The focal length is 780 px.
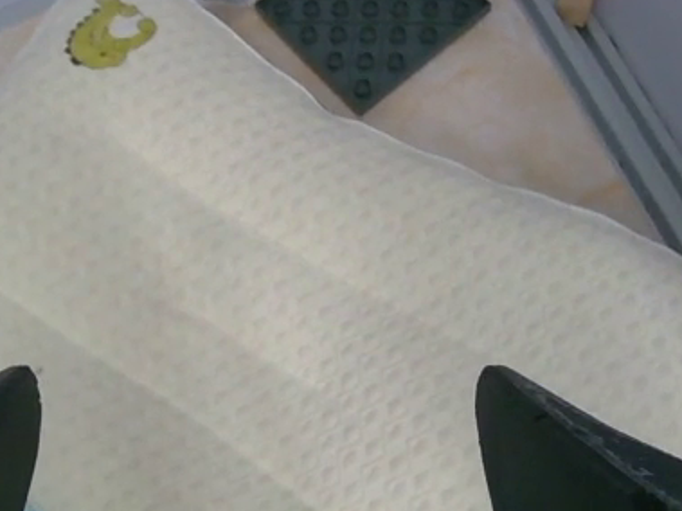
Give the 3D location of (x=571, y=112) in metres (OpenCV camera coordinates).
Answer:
(0.163, -0.102, 0.573)

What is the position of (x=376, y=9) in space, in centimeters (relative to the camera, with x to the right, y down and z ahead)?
(2.6, -18.7, 60.0)

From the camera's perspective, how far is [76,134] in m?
0.496

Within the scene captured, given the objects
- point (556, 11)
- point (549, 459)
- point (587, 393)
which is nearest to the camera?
point (549, 459)

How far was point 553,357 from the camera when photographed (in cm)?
44.6

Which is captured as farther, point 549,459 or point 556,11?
point 556,11

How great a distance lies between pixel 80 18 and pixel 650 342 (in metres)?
0.410

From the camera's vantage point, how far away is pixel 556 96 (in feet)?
1.893

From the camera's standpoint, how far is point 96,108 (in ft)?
1.634

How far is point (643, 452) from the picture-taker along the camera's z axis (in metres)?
0.100

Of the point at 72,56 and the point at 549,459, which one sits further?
the point at 72,56

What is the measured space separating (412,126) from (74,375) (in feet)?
0.968

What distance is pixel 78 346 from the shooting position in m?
0.462

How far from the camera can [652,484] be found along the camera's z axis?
0.090m

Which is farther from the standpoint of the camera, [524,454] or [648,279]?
[648,279]

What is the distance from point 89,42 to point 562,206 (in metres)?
0.324

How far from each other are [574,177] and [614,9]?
0.137m

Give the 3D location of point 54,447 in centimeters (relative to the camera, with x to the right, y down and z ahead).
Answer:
(-17.1, 11.4, 44.8)

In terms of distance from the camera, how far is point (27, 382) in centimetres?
13.9

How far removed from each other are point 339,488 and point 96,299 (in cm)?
18.7

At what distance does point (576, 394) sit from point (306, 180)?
202 millimetres

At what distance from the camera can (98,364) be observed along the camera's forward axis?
461 mm

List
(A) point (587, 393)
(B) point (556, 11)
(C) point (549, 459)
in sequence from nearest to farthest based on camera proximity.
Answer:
(C) point (549, 459) → (A) point (587, 393) → (B) point (556, 11)
